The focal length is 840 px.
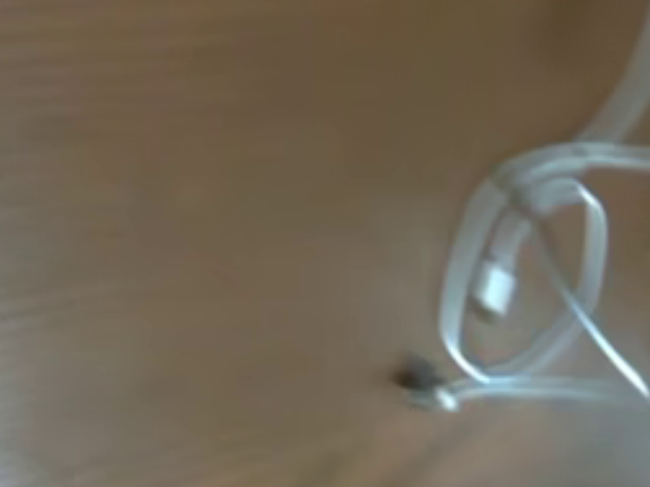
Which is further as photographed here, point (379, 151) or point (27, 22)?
point (379, 151)

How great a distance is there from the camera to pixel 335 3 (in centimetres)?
24.8

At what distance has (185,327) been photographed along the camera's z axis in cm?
25.4

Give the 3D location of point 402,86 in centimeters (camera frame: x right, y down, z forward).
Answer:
(2.5, -5.1, 28.0)

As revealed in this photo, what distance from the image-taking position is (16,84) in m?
0.19

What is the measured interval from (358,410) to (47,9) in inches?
7.74

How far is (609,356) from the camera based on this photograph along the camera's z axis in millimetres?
465

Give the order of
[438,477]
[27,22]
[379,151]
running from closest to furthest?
1. [27,22]
2. [379,151]
3. [438,477]

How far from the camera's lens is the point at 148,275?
238 mm

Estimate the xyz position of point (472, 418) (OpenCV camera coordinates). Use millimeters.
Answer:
(68, 82, 390)

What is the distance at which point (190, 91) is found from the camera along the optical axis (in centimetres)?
22.6

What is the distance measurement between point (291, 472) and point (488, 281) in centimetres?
11.5

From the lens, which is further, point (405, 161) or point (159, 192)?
point (405, 161)

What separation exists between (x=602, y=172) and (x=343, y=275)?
15.4 centimetres

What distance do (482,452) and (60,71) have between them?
0.29 meters

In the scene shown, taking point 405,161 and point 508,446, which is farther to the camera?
point 508,446

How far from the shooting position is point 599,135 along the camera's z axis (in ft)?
1.22

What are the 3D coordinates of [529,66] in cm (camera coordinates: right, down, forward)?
(7.5, -6.5, 32.0)

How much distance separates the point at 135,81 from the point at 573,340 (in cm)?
29.0

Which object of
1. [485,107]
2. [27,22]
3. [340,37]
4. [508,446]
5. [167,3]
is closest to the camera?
[27,22]

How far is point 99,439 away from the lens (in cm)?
24.7

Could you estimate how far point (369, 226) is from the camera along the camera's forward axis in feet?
0.96

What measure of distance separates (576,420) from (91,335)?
321mm
